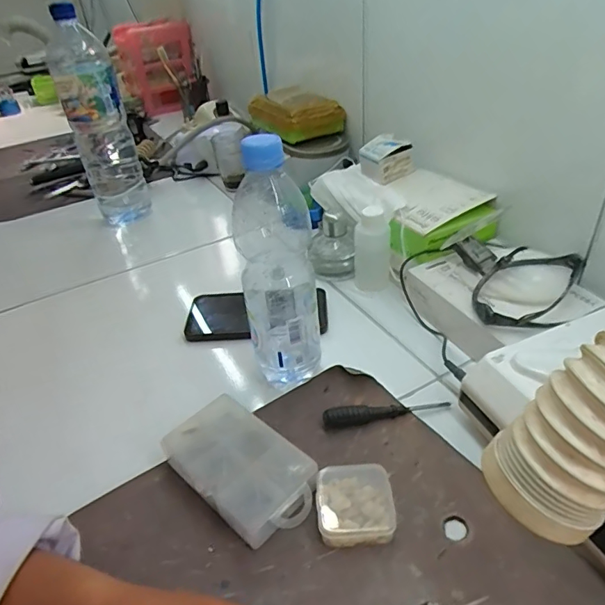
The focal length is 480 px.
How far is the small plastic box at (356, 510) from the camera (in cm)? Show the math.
Opposite edges: (353, 464), (353, 546)
Actual span ~ 6.2 cm
Span in pixels = 546 - 464 = 82 px
Depth = focal length * actual span / span in pixels = 480 * 6.2 / 82 = 36.3 cm
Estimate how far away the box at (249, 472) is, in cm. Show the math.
Opposite edges: (194, 415), (301, 523)
Actual span ~ 12.5 cm
Span in pixels = sqrt((301 - 194)**2 + (523 - 415)**2) = 152 px
Depth = focal length * actual span / span in pixels = 480 * 12.5 / 152 = 39.5 cm
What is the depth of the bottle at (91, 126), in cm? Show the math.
Opposite edges: (57, 1), (131, 221)
Actual span ~ 36.1 cm
Span in pixels = sqrt((131 - 57)**2 + (221 - 1)**2) = 232 px
Depth = focal length * actual span / span in pixels = 480 * 36.1 / 232 = 74.7 cm
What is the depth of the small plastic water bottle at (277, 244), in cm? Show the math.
Opposite edges: (264, 133), (284, 387)
Actual span ~ 23.0 cm
Span in pixels = sqrt((284 - 264)**2 + (387 - 133)**2) = 255 px
Depth = focal length * actual span / span in pixels = 480 * 23.0 / 255 = 43.3 cm
